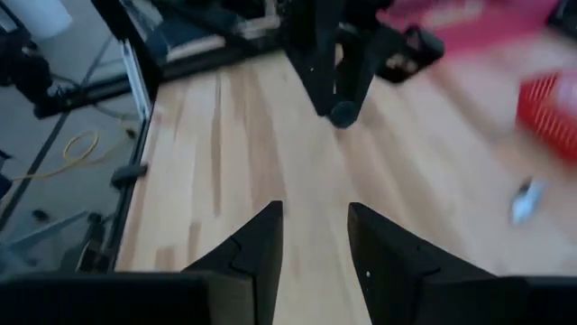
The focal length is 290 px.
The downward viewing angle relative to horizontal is 48°.
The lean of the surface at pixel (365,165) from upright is 90°.
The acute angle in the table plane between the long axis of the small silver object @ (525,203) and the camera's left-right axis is 47°.
